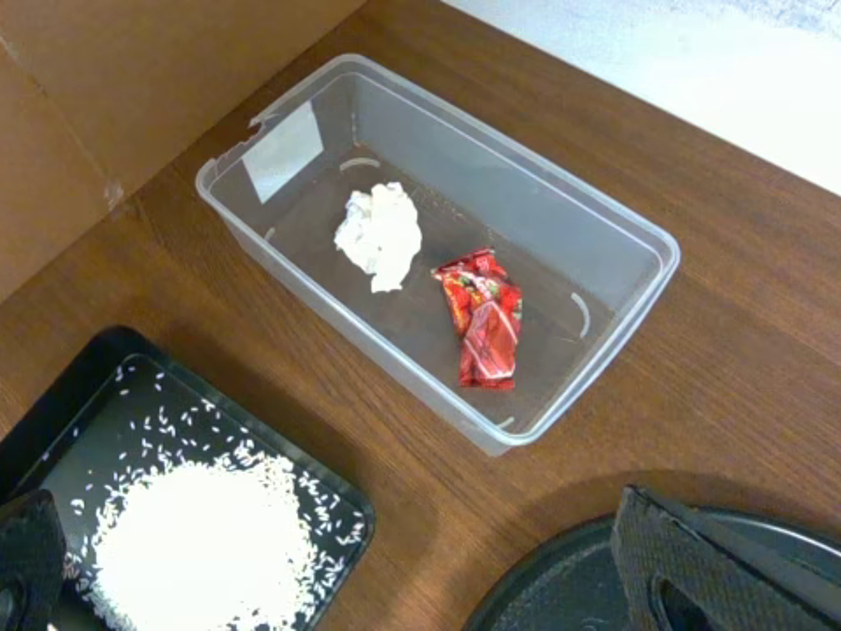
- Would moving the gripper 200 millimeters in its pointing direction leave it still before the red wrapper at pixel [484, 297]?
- Yes.
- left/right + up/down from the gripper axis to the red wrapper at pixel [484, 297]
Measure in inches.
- It's 4.2 inches right and 4.2 inches down.
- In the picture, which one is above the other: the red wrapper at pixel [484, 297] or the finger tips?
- The red wrapper at pixel [484, 297] appears above the finger tips in the picture.
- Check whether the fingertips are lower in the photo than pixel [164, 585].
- No.
